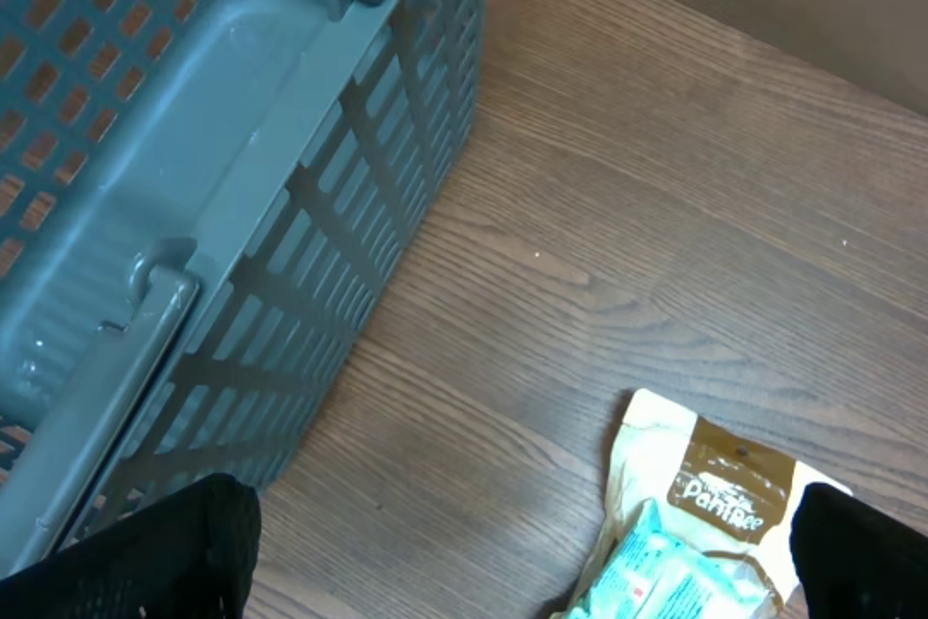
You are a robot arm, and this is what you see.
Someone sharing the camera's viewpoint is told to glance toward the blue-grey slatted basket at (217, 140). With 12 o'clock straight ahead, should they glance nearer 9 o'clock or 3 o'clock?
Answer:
9 o'clock
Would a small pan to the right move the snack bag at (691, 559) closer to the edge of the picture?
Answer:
No
